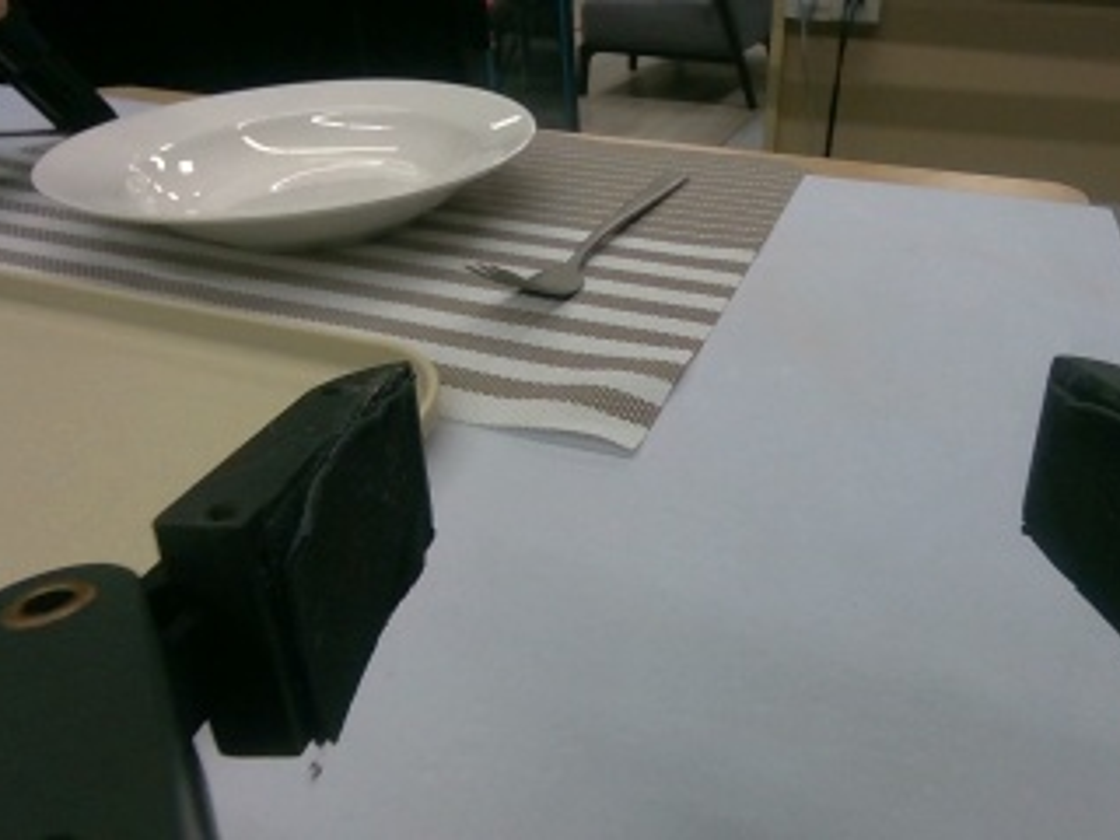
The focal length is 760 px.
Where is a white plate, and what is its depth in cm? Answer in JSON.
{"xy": [285, 166], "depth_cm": 40.2}
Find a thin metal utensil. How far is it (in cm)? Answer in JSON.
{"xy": [554, 281], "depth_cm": 30.7}
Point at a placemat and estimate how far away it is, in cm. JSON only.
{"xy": [558, 365], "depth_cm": 25.8}
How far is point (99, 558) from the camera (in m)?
0.181
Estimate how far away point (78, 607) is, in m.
0.064
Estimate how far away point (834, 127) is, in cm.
145.7
